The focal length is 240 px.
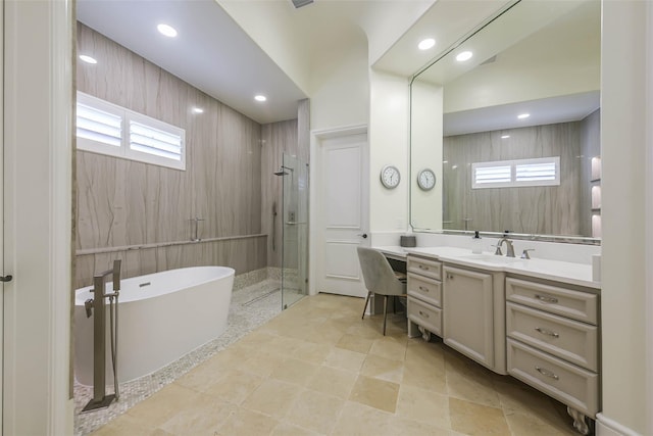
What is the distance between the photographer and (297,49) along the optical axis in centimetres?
321

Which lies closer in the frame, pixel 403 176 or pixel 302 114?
pixel 403 176

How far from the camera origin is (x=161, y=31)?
2223 millimetres

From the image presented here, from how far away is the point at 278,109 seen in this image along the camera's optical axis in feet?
12.9

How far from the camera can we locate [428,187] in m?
2.93

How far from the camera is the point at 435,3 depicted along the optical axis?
199 cm

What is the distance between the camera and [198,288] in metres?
2.14

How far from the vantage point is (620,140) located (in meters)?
1.15

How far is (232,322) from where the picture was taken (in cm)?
269

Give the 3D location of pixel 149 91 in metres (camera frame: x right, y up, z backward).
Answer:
(-1.96, 1.40, -2.70)

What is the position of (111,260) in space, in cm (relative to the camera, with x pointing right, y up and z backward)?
(-209, -42, -238)

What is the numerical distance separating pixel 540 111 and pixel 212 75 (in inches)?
131

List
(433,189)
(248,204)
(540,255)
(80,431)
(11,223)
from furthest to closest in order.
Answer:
(248,204)
(433,189)
(540,255)
(80,431)
(11,223)

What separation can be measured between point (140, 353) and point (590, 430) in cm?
278

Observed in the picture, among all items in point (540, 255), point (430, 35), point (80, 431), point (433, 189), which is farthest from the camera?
point (433, 189)

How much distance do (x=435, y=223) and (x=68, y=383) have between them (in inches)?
119

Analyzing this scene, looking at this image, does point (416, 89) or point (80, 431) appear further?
point (416, 89)

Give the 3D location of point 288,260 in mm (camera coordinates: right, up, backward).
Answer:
(-537, -602, -3434)

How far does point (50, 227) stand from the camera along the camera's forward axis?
3.37 feet

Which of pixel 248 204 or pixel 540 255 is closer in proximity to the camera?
pixel 540 255

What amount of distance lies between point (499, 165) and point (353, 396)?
2.21m

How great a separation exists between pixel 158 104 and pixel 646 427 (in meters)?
4.34

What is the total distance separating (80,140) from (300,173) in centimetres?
224
